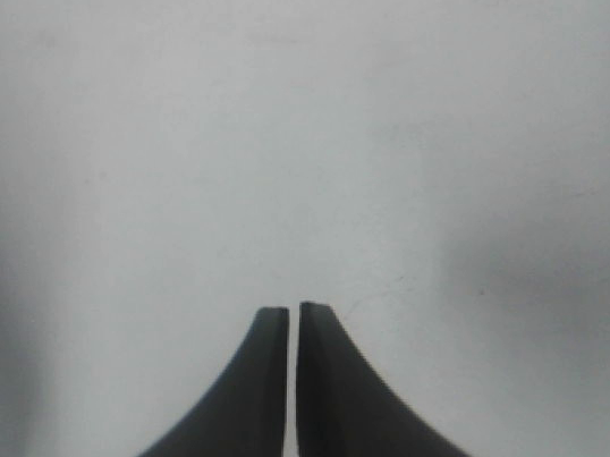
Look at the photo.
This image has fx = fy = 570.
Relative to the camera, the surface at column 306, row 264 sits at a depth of 20.0 centimeters.
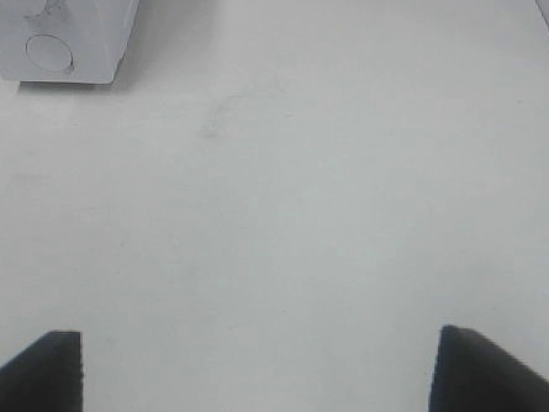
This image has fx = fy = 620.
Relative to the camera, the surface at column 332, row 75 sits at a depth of 54.2 centimeters.
